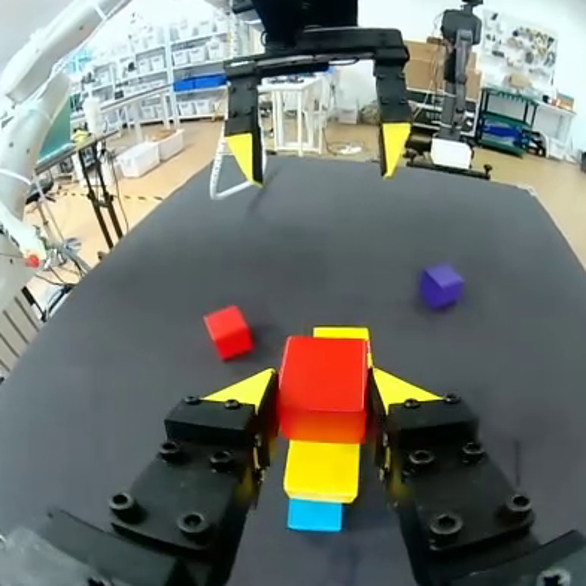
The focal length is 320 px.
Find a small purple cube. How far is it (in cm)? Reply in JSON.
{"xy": [440, 284], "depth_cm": 29.4}
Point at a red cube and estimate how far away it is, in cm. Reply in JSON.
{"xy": [228, 330], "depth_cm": 24.3}
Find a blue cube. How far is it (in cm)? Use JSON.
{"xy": [321, 516], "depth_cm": 13.4}
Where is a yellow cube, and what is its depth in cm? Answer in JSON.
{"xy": [321, 471], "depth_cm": 11.0}
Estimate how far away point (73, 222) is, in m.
1.931
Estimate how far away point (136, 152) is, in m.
2.470
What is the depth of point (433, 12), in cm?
295.6
